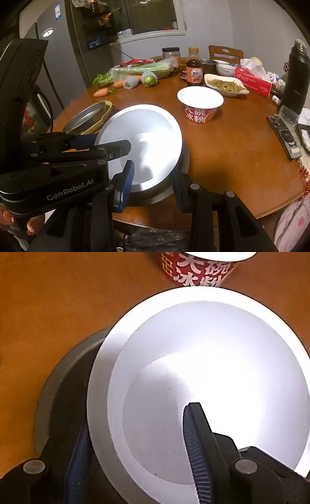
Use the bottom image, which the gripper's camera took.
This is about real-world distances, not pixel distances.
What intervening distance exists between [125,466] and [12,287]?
0.723 feet

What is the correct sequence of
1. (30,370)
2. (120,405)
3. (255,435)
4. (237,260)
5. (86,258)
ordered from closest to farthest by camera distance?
(120,405)
(255,435)
(30,370)
(237,260)
(86,258)

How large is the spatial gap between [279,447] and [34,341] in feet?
0.62

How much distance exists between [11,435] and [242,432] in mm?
146

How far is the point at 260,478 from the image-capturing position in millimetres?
76

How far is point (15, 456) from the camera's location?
172 mm

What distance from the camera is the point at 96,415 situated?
107 millimetres

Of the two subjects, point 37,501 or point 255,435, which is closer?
point 37,501

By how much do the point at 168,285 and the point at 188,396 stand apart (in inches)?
5.97

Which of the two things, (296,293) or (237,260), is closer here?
(237,260)

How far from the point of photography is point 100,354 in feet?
0.38

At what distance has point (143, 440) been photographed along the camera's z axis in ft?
0.47

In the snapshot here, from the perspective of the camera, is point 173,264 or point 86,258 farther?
point 86,258

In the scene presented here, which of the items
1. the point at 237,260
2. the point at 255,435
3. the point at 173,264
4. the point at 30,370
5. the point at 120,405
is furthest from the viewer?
the point at 173,264

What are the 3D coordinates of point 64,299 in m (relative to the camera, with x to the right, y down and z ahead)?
(-0.081, -0.069, 0.245)

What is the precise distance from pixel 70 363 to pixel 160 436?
0.07 m

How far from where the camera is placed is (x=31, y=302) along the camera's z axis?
0.24 meters

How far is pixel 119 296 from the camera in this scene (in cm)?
25.6

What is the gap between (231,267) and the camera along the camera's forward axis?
24.5 cm

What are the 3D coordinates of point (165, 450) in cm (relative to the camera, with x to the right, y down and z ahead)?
(0.5, 3.7, 14.5)

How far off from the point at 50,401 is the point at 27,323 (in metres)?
0.11

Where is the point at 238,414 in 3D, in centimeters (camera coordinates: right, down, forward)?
(4.6, 2.1, 15.7)

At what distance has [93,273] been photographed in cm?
26.7
